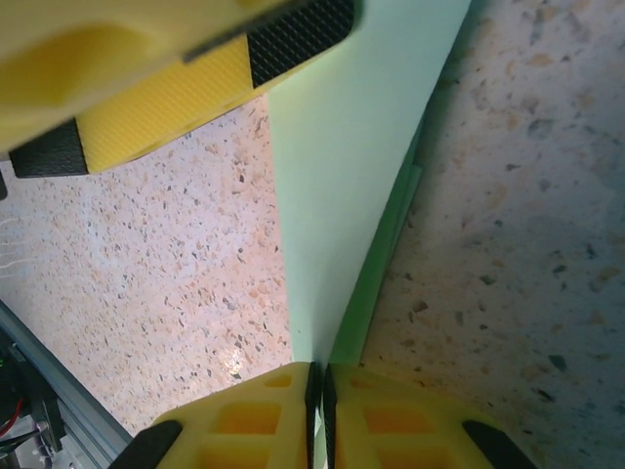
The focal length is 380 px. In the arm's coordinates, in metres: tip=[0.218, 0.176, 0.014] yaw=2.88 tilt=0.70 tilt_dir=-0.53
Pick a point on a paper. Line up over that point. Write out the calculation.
Paper: pixel (346, 114)
Going straight down, the gripper lands at: (330, 371)
Error right in the picture: about 0.002 m
Error up in the picture: about 0.061 m
Picture right, in the arm's axes = (cos(yaw), sin(yaw)) = (cos(2.88), sin(2.88)) = (-0.966, 0.259)
Picture up, in the arm's axes = (-sin(yaw), cos(yaw)) = (-0.259, -0.966)
Move = error right * picture right + error up * picture up = 0.002 * (-0.966, 0.259) + 0.061 * (-0.259, -0.966) = (-0.018, -0.058) m
New position = tip + move = (0.218, 0.176) + (-0.018, -0.058) = (0.200, 0.118) m
Length of the move = sqrt((-0.018)^2 + (-0.058)^2) = 0.061 m
Lined up before moving (within 0.02 m)? 0.061 >= 0.02, so no
